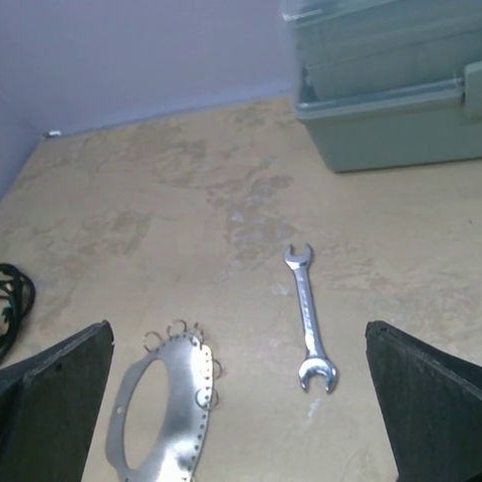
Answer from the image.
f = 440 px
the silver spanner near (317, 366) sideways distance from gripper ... Right by 71 millimetres
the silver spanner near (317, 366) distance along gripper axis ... 119 millimetres
